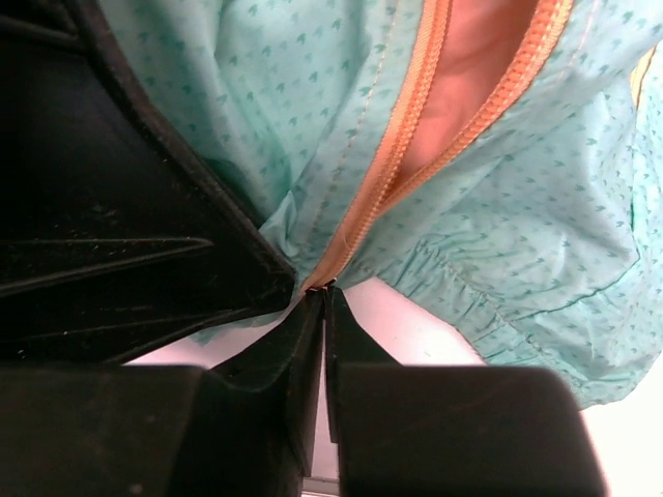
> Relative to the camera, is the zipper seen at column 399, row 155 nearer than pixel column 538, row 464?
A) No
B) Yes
A
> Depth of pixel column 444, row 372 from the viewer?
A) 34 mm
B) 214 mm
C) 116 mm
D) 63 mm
A
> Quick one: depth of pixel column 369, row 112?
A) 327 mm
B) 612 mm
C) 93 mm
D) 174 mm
C
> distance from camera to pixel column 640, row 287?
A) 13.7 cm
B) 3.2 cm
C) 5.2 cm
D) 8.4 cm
A
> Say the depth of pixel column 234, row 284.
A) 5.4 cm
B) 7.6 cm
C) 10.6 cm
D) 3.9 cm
C
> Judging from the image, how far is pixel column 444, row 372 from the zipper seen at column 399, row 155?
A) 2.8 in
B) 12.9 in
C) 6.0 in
A
